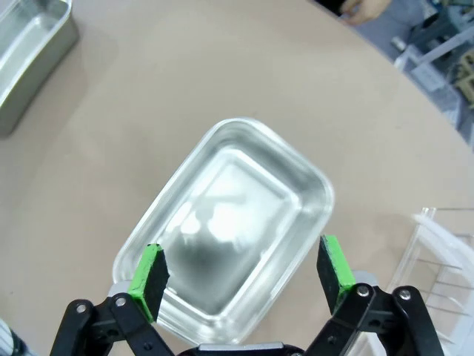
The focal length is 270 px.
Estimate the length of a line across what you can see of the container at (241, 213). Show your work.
True size ≈ 12.9 cm
Opposite edges: (163, 189), (288, 279)
Size in the image = √((288 − 163)² + (279 − 189)²) = 154 px
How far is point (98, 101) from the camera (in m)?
0.262
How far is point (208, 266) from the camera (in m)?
0.263
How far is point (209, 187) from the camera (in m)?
0.270
